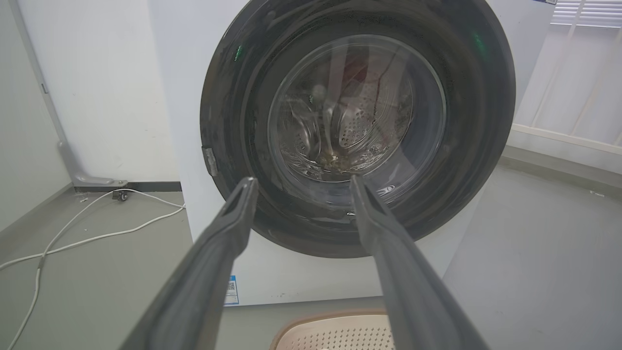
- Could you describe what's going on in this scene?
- A gripper is facing the round, dark-rimmed door of a white front-loading washing machine on a grey floor. A pale container with small holes sits in front of it, and white cables run across the floor to the left. Part of a window with blinds shows at the upper right.
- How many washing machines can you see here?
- Just one.
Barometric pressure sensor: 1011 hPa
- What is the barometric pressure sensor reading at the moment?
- 1011 hPa.
- Distance between the point at (66, 202) and the basket located at (335, 330) please
Answer in millimeters.
- 1307 millimeters
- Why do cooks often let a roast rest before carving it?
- Resting helps the meat hold on to its juices, so less runs out when it is cut.
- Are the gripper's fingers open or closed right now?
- Open.
